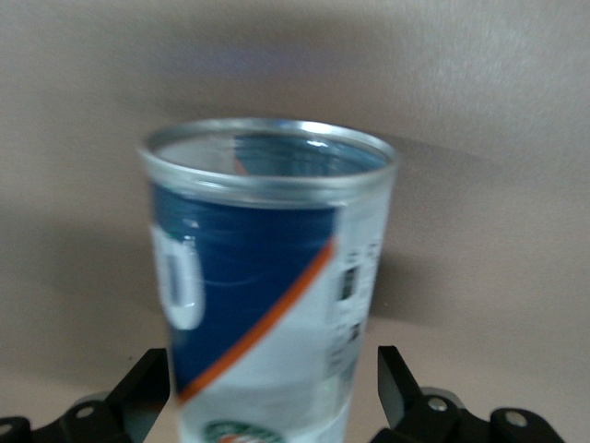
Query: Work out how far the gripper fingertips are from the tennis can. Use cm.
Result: 9.4
